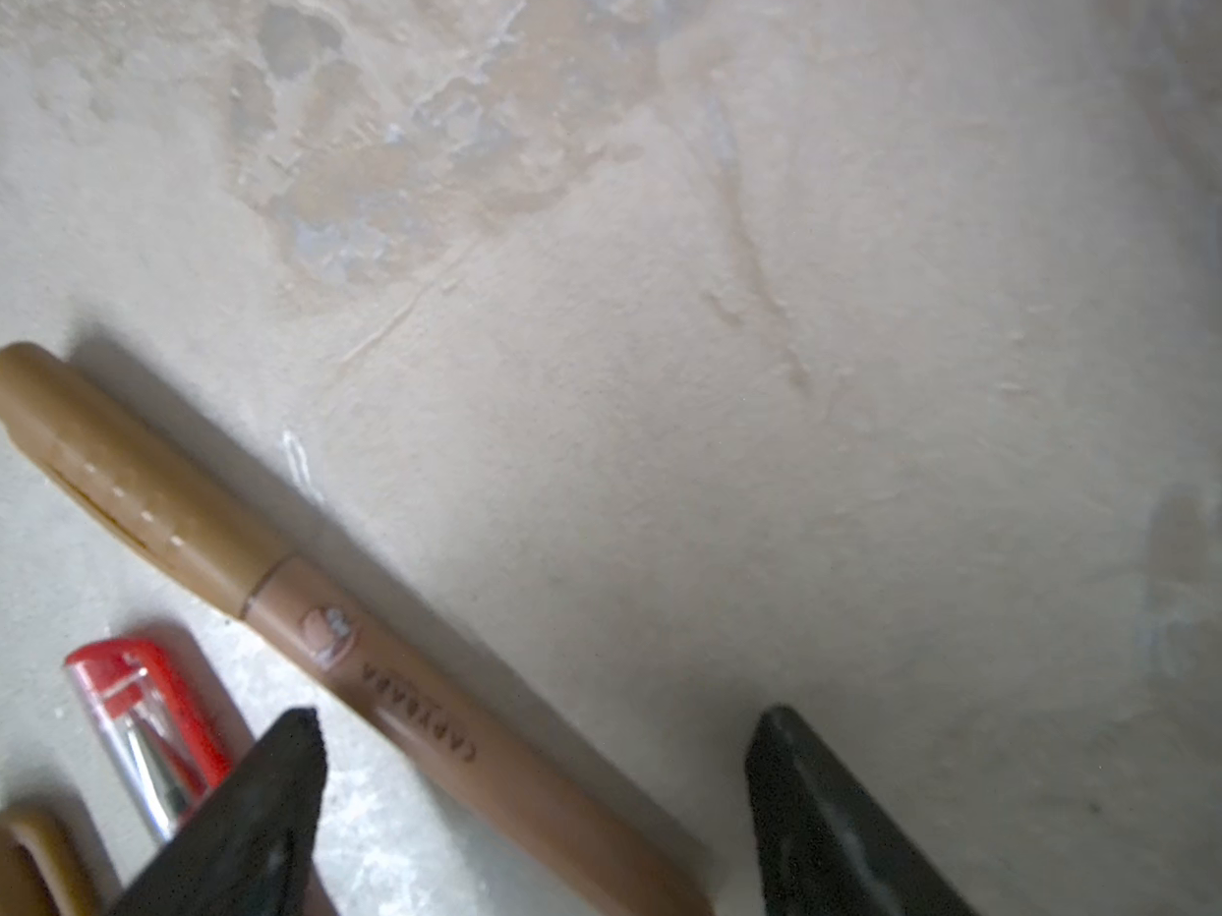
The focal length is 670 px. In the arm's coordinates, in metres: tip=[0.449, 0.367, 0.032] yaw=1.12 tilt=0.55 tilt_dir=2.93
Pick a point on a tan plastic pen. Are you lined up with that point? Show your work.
Tan plastic pen: at (381, 663)
Going straight down, the gripper lands at: (534, 741)
Offset right in the picture ~ -0.023 m
Offset up in the picture ~ 0.010 m
Picture right, in the arm's axes = (cos(yaw), sin(yaw)) = (cos(1.12), sin(1.12)) = (0.436, 0.900)
Picture up, in the arm's axes = (-sin(yaw), cos(yaw)) = (-0.900, 0.436)
Move = offset right * picture right + offset up * picture up = -0.023 * (0.436, 0.900) + 0.010 * (-0.900, 0.436) = (-0.019, -0.016) m
New position = tip + move = (0.449, 0.367) + (-0.019, -0.016) = (0.430, 0.351) m
Distance to move = sqrt((-0.019)**2 + (-0.016)**2) = 0.025 m
Lined up (within 0.02 m)? 0.025 >= 0.02, so no
